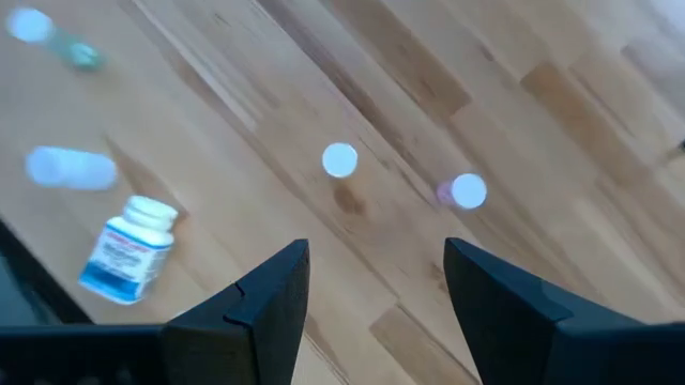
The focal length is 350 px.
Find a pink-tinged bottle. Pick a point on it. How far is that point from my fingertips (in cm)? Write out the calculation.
Where the fingertips would meet: at (383, 252), depth ≈ 10.9 cm
Pink-tinged bottle: at (468, 191), depth ≈ 26.3 cm
Ahead = object depth − fingertip depth = 26.3 − 10.9 = 15.4 cm
Right of the fingertips ≈ 7.9 cm
Down from the fingertips ≈ -2.0 cm
Distance = √(ahead² + right² + down²) = √(15.4² + 7.9² + (-2.0)²) = 17.4 cm
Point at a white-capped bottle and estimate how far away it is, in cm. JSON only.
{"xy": [340, 160], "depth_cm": 26.3}
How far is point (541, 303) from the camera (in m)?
0.07
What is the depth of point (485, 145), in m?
0.33
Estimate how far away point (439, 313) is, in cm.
32.2
